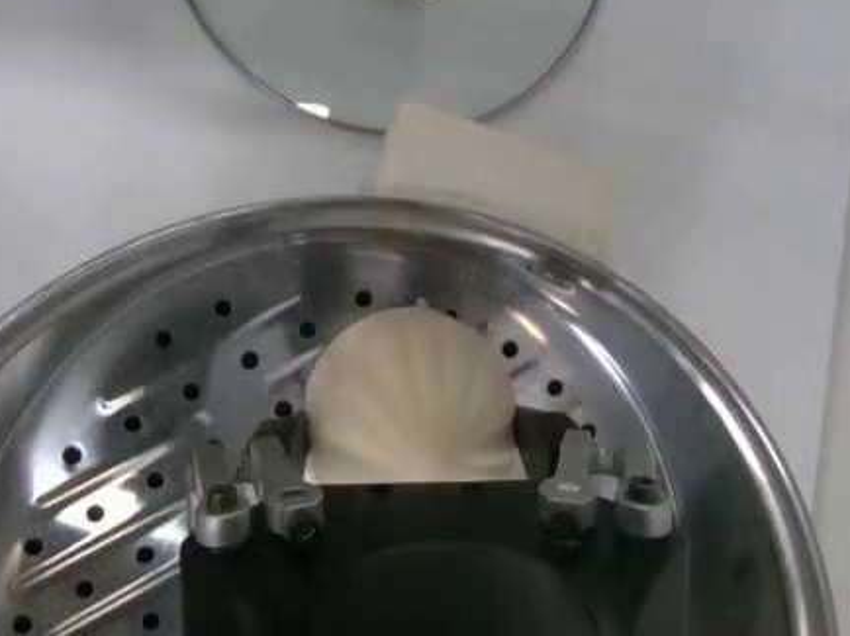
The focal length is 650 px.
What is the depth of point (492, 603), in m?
0.125
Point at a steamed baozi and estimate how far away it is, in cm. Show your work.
Location: (412, 396)
Endpoints: (304, 395), (513, 390)
Size in pixels = sqrt((513 - 304)**2 + (395 - 390)**2) = 209 px
Physical size ~ 7.8 cm
Distance from the camera = focal length * physical size / size in pixels = 650 * 7.8 / 209 = 24.3 cm
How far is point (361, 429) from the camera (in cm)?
23.4
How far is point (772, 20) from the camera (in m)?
0.435
